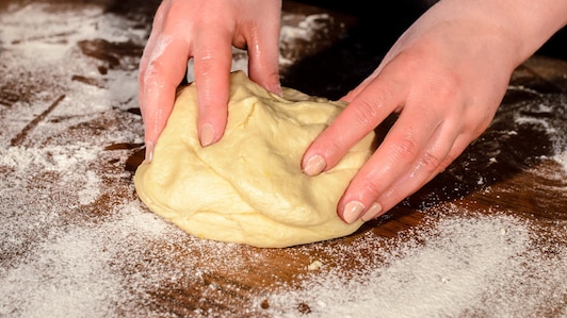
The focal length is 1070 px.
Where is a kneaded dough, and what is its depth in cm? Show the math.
Location: (249, 170)
Opposite edges: (139, 168), (356, 170)
Span in the image = sqrt((356 - 139)^2 + (170 - 168)^2) = 217 px
Physical span ≈ 14.4 cm
Distance from the camera = focal length * physical span / span in the image = 1070 * 14.4 / 217 = 71.0 cm
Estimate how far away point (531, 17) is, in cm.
72.8
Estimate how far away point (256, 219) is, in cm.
69.7
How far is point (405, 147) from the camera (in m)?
0.680
